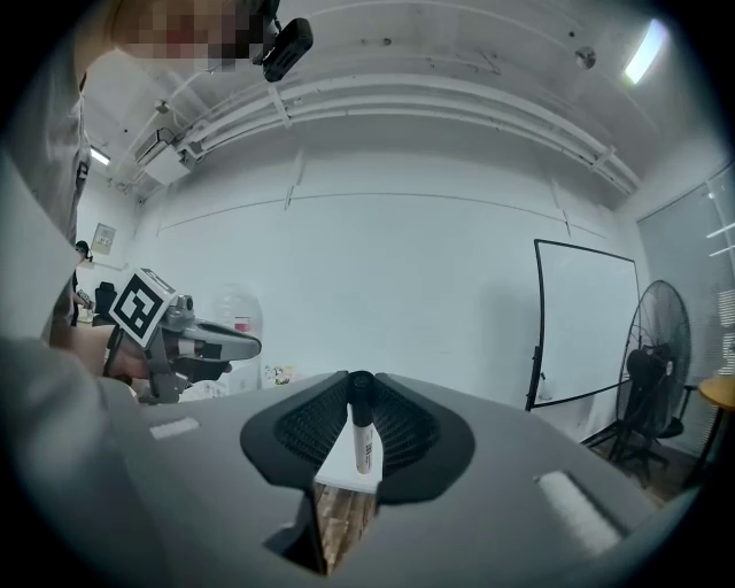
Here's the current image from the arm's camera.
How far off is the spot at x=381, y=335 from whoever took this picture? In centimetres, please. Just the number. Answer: 102.6
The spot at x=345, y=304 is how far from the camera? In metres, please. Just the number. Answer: 1.082
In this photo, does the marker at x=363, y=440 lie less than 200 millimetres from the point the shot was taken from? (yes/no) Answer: Yes
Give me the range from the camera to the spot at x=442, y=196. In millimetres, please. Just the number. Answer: 1122
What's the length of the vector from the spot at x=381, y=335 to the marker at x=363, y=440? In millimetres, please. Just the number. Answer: 930
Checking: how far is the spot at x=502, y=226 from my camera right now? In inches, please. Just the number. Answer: 40.7
